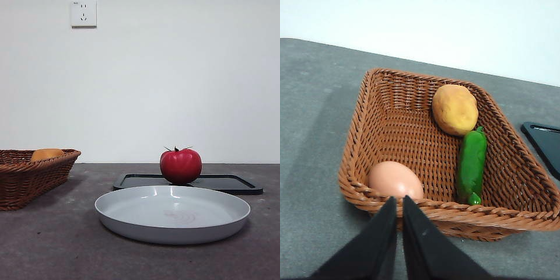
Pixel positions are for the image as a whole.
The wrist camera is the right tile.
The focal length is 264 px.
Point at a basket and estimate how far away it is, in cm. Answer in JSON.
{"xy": [361, 134], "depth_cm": 26.3}
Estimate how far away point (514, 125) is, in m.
0.487
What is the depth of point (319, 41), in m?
0.682
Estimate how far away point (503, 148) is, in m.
0.316
